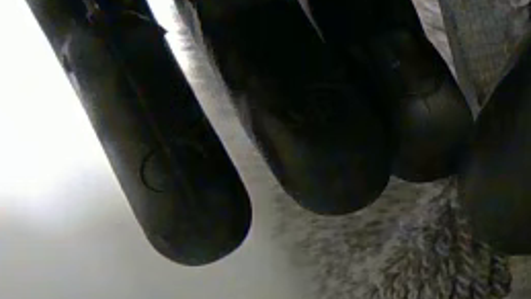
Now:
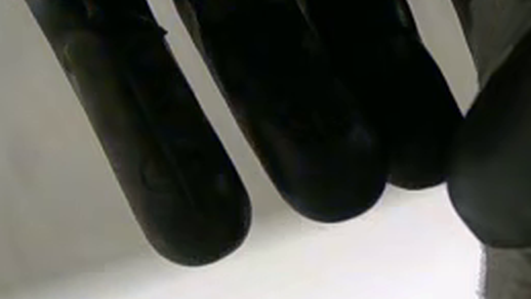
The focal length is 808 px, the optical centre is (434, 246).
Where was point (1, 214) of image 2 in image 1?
out of view
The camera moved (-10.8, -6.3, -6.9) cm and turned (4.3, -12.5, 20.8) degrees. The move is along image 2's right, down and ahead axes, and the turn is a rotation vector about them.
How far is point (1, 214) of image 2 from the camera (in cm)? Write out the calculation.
Same point in image 1: out of view, so can't triangulate
Estimated depth ≈ 54.2 cm
